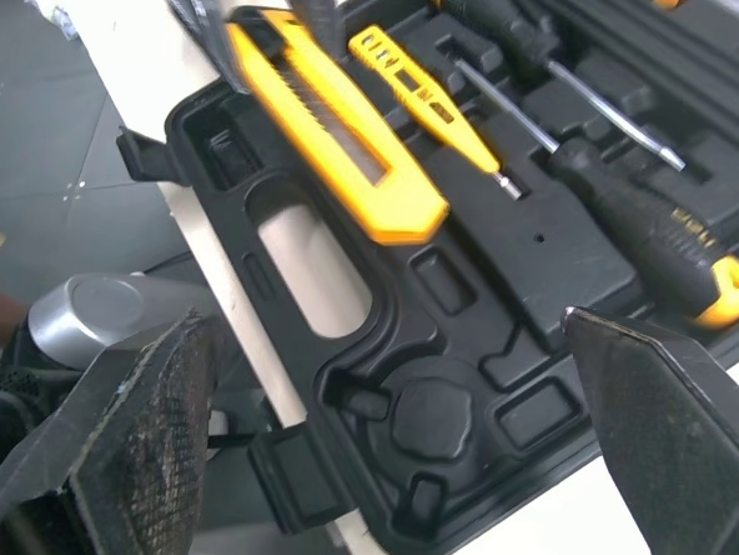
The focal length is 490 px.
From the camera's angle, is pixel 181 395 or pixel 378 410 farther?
pixel 378 410

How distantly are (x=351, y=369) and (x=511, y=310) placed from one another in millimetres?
62

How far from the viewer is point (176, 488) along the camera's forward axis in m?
0.070

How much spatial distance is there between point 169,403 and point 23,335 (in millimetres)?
389

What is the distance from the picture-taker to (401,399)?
168 mm

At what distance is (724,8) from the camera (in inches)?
7.75

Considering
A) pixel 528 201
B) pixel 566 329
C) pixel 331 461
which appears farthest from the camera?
pixel 528 201

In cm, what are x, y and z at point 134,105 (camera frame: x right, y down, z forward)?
(-14.1, -10.3, 29.0)

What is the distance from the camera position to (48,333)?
0.367 metres

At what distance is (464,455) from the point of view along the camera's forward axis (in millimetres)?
156

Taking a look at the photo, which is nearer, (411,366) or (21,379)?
(411,366)

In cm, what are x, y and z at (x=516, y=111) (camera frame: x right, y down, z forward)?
(6.1, -6.9, 20.5)

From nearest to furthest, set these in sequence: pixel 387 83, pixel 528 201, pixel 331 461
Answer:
pixel 331 461, pixel 528 201, pixel 387 83

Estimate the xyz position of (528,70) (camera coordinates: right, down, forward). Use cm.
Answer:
(7.1, -9.2, 21.8)

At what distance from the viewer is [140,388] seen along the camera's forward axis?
0.065 meters

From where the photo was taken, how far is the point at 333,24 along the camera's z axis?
190 millimetres

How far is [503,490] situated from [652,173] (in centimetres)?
12.6

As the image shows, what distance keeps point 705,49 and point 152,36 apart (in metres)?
0.310

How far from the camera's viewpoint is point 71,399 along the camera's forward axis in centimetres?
6.2

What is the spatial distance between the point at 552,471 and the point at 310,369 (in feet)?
0.269

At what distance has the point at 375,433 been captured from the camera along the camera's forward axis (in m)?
0.167

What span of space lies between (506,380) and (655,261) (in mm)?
63

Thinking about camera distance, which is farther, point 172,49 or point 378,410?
point 172,49
